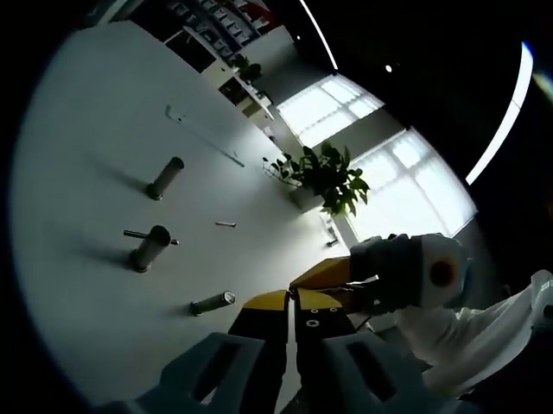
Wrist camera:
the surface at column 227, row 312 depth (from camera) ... 21 cm
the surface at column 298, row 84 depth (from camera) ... 390 cm
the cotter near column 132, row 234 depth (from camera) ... 10 cm
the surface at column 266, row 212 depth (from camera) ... 52 cm
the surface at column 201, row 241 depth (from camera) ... 24 cm
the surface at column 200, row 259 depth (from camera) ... 22 cm
